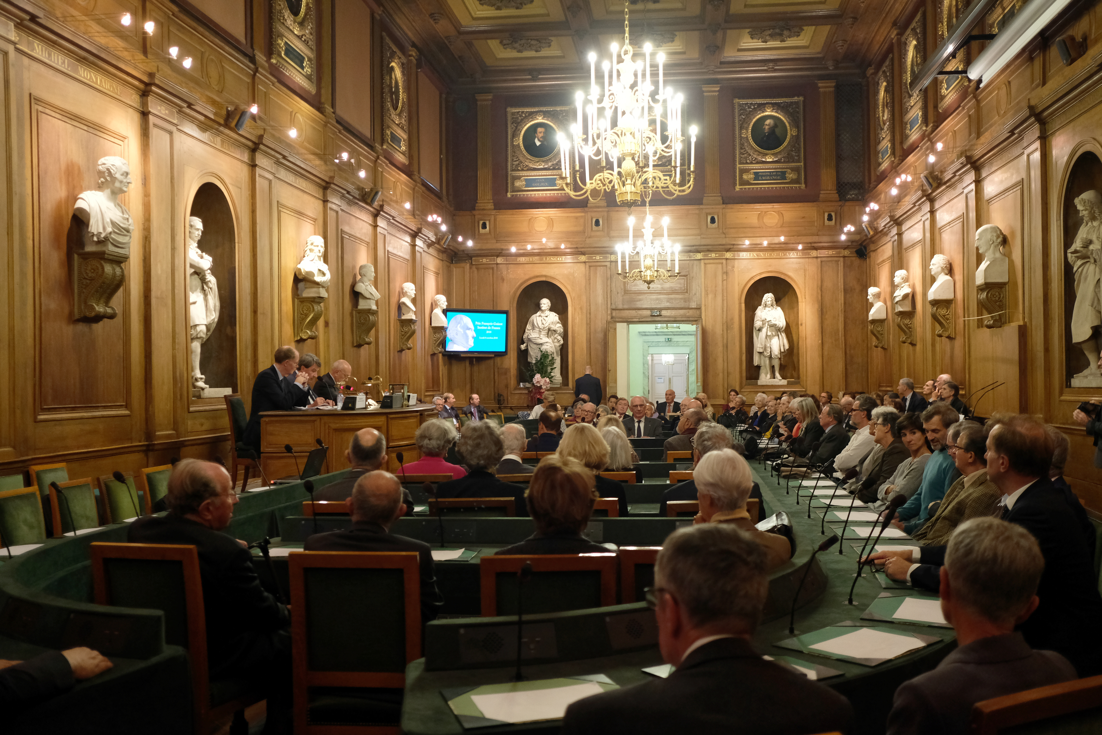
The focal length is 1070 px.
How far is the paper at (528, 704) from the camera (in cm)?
232.3
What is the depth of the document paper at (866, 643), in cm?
280.0
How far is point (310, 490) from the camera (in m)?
4.513
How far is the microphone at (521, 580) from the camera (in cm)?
246.9
